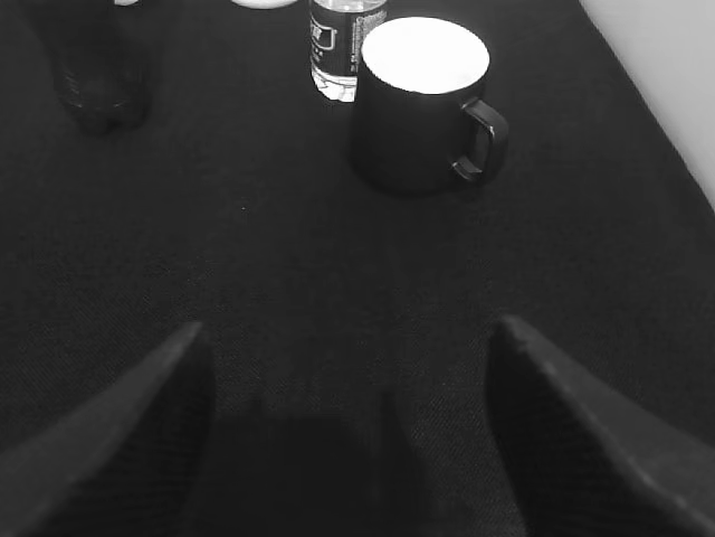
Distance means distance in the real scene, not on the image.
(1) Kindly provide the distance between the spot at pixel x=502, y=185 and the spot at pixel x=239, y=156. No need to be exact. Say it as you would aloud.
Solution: seven inches
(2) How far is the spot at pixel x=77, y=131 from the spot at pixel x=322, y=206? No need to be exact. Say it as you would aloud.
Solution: eight inches
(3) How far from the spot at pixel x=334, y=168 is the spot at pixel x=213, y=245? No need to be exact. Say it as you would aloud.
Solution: four inches
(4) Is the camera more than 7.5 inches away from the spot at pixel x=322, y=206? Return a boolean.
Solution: true
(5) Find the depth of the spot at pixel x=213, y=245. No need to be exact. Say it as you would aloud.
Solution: fourteen inches
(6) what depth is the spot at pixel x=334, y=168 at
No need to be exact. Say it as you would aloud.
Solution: fifteen inches
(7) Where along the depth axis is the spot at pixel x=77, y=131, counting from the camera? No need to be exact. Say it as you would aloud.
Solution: sixteen inches
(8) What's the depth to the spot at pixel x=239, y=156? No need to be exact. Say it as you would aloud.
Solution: sixteen inches
